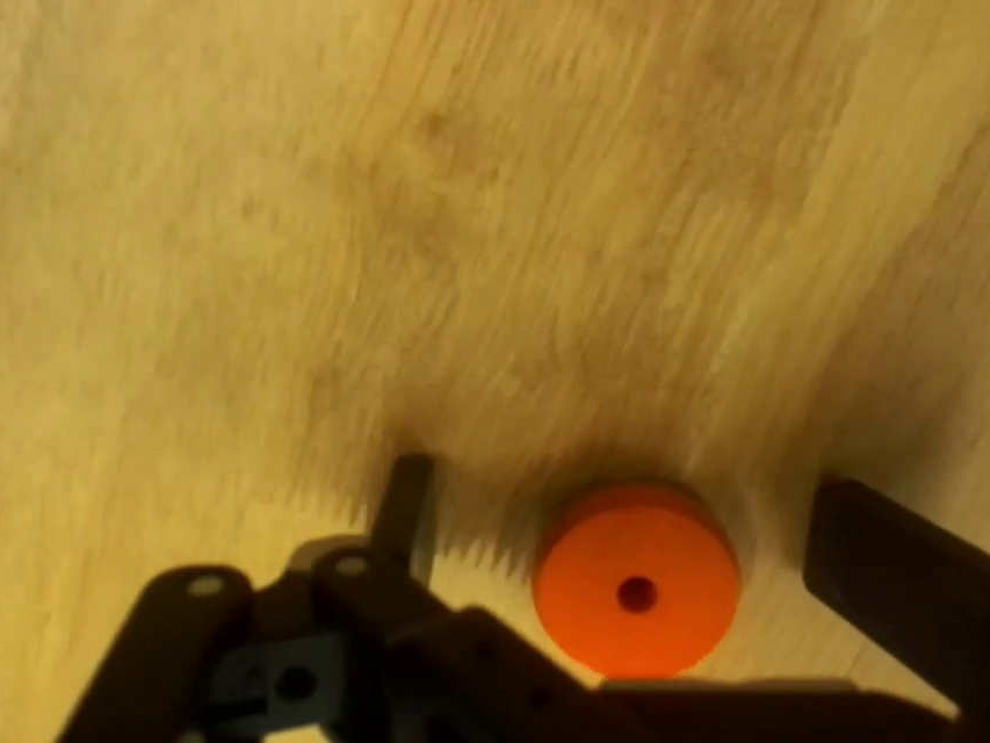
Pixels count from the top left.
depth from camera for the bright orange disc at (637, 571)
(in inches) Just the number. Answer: 5.8
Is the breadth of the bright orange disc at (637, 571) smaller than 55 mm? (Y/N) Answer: Y
